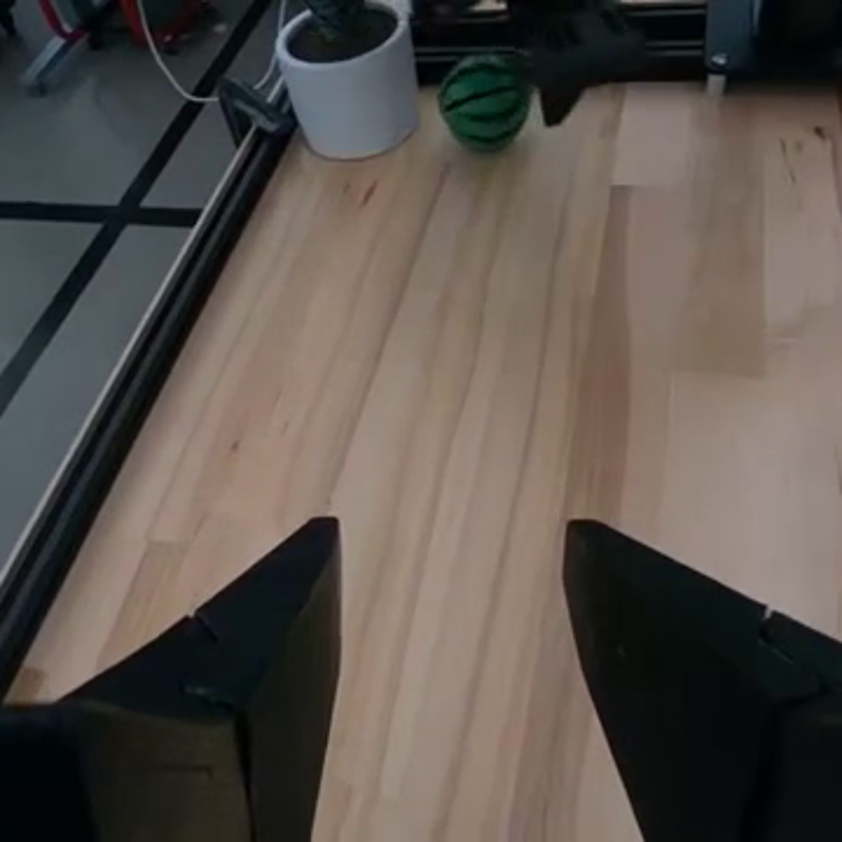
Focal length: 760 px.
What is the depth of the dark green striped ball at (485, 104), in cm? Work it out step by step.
Physical span ≈ 6.1 cm
Endpoints: (485, 54), (485, 150)
Span in pixels = 150 − 54 = 96 px
Distance from the camera = focal length × physical span / span in pixels = 760 × 6.1 / 96 = 48.3 cm
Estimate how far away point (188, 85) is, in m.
2.35
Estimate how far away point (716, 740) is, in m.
0.07
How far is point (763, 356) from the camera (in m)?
0.40
